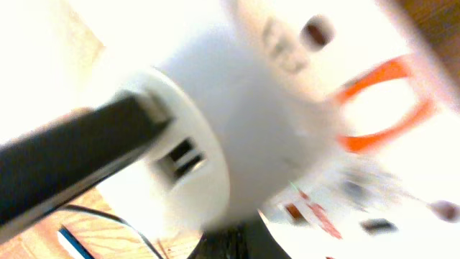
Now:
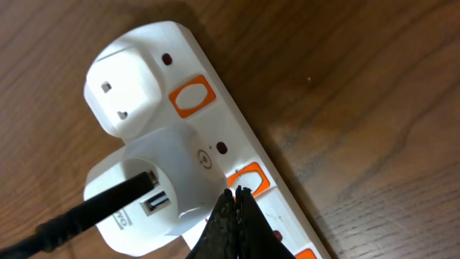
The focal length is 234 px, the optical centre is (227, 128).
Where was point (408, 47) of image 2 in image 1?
out of view
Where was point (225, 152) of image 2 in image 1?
[323, 43]
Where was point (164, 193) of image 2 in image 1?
[191, 145]
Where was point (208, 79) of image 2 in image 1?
out of view
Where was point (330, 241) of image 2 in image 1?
out of view
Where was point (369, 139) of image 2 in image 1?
out of view
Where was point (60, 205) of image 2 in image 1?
hidden
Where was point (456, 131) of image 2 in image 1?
out of view
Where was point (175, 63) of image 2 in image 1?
out of view
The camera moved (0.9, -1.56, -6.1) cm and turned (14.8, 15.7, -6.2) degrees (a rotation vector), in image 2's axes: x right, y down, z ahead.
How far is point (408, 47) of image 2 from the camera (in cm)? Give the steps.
In image 1: out of view, so can't triangulate
Depth by eye ≈ 11.1 cm
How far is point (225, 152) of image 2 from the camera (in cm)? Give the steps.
In image 1: (323, 43)
Lens distortion: small
Without the rotation = (323, 43) rotated by (-14.8, -15.7, 6.2) degrees = (255, 117)
Parallax in y = 117 − 152 = -35 px
Pixels from centre = 117 − 128 = -11 px
Depth = (focal length × move down − pixels from centre × move ahead) ÷ parallax = (234 × (-1.56) − (-11) × (-6.1)) ÷ (-35) = (-365.04 − 67.1) ÷ (-35) = -432.14 ÷ (-35) = 12.3 cm
